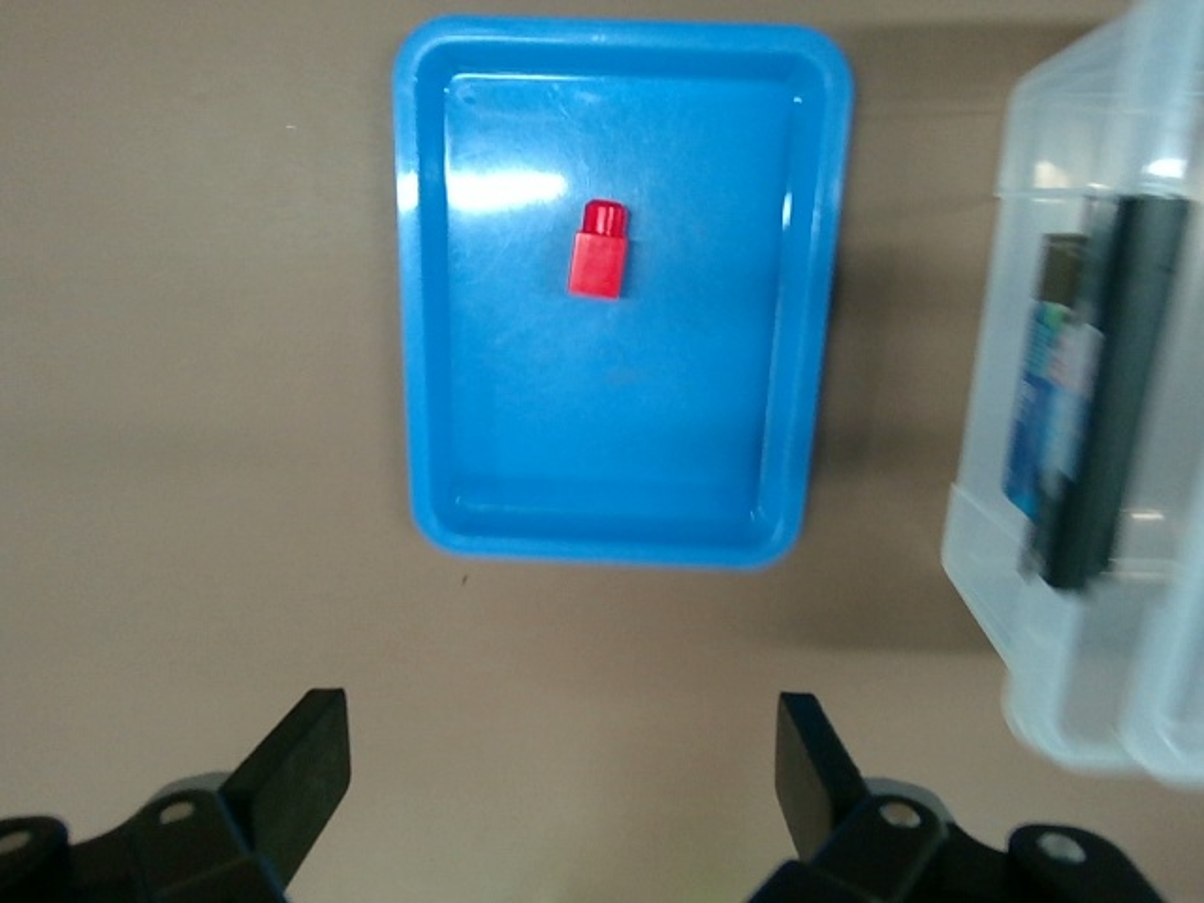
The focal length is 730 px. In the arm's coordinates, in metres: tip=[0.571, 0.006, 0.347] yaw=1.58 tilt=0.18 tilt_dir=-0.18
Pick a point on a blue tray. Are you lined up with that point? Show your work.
Blue tray: pixel (633, 427)
Going straight down, the gripper lands at: (609, 418)
Error right in the picture ≈ 0.017 m
Error up in the picture ≈ -0.007 m
Picture right, in the arm's axes = (cos(yaw), sin(yaw)) = (cos(1.58), sin(1.58)) = (-0.009, 1.000)
Picture up, in the arm's axes = (-sin(yaw), cos(yaw)) = (-1.000, -0.009)
Move = error right × picture right + error up × picture up = 0.017 × (-0.009, 1.000) + (-0.007) × (-1.000, -0.009) = (0.007, 0.017) m
New position = tip + move = (0.571, 0.006) + (0.007, 0.017) = (0.578, 0.023) m
Length of the move = √(0.007² + 0.017²) = 0.018 m
Lined up (within 0.02 m)? 0.018 < 0.02, so yes
